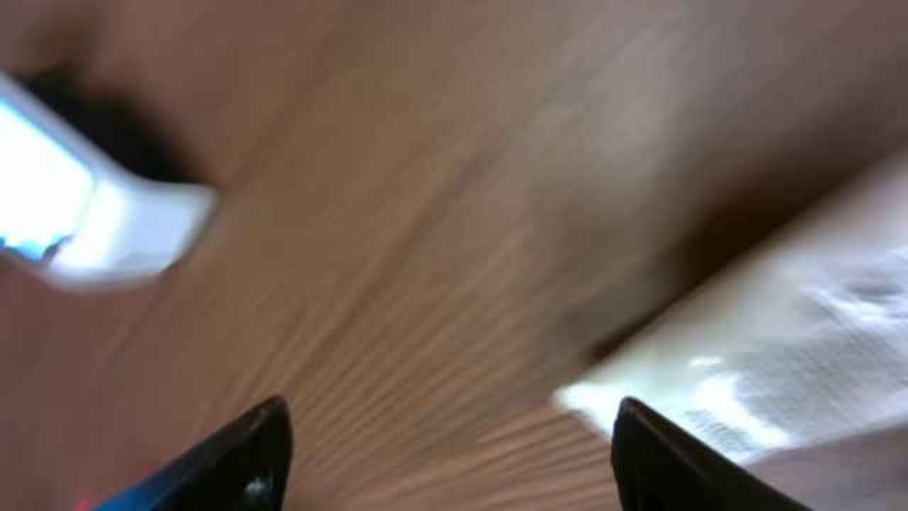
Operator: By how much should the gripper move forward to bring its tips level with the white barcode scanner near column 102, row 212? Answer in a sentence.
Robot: The forward distance from the fingertips along the tool axis to the white barcode scanner near column 102, row 212 is 177 mm.
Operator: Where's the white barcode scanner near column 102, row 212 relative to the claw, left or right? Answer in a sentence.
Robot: To reach the white barcode scanner near column 102, row 212, the hand has to go left.
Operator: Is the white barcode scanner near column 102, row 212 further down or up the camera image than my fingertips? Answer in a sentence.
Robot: In the camera image, the white barcode scanner near column 102, row 212 appears further up.
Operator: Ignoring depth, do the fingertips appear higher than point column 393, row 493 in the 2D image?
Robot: Yes.
